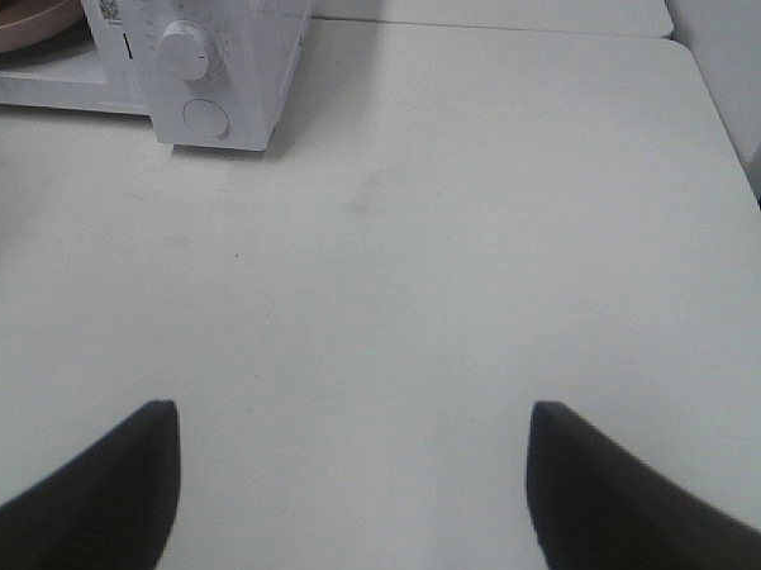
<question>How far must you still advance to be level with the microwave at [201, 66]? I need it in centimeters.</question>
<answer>Around 37.0 centimeters</answer>
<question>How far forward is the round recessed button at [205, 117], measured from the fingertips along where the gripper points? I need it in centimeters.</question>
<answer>Around 41.3 centimeters</answer>
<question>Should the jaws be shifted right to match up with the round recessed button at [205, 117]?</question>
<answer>No</answer>
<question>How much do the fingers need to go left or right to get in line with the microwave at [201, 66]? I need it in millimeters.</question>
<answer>100 millimeters left</answer>
